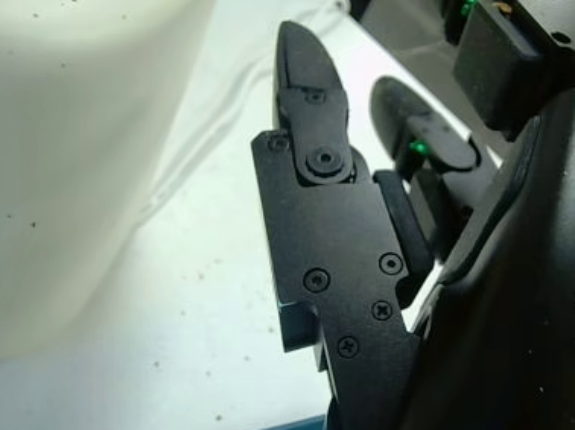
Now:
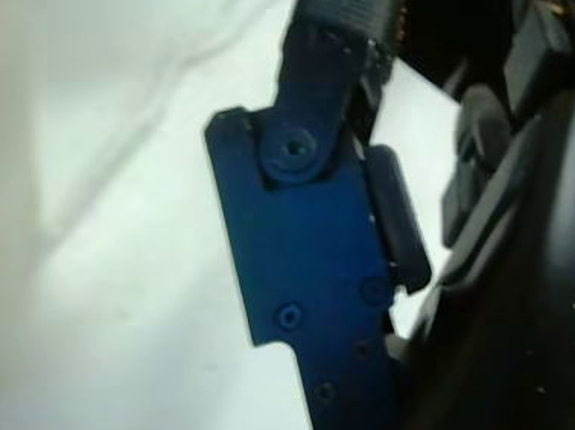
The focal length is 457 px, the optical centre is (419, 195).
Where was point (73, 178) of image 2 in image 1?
[166, 160]
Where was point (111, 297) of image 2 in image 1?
[192, 261]
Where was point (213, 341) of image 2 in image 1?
[268, 308]
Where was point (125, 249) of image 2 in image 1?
[204, 224]
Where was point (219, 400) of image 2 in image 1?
[272, 357]
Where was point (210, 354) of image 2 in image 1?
[266, 319]
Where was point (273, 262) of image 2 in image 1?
moved
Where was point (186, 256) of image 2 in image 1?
[250, 236]
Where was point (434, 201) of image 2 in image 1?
hidden
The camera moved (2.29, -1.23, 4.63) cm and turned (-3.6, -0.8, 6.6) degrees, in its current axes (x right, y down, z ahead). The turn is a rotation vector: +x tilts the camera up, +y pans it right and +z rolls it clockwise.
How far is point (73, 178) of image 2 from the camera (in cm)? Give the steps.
Same point in image 1: (166, 160)
Lens distortion: small
Corrected for the turn = (166, 160) rotated by (3.6, 0.8, -6.6) degrees = (169, 160)
Disparity in x = 169 - 73 = 96 px
Pixels from centre = 169 - 419 = -250 px
Depth = (focal length * move right - pixels from centre * move ahead) / disparity = (457 * 2.29 - (-250) * 4.63) / 96 = (1046.53 - (-1157.5)) / 96 = 2204.03 / 96 = 23.0 cm
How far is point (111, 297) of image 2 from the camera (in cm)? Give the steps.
Same point in image 1: (192, 261)
Lens distortion: small
Corrected for the turn = (192, 261) rotated by (3.6, 0.8, -6.6) degrees = (209, 256)
Disparity in x = 209 - 111 = 98 px
Pixels from centre = 209 - 419 = -210 px
Depth = (focal length * move right - pixels from centre * move ahead) / disparity = (457 * 2.29 - (-210) * 4.63) / 98 = (1046.53 - (-972.3)) / 98 = 2018.83 / 98 = 20.6 cm
